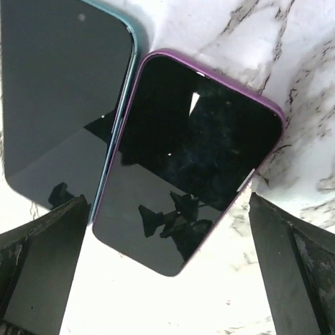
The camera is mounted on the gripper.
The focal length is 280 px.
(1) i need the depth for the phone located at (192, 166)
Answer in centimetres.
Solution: 14.7 centimetres
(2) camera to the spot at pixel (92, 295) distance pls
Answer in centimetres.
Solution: 27.2 centimetres
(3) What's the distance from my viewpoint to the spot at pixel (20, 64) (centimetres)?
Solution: 14.7 centimetres
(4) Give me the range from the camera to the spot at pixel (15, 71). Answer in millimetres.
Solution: 151 millimetres
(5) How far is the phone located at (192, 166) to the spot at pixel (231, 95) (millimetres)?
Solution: 43 millimetres
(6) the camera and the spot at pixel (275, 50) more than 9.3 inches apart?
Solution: no
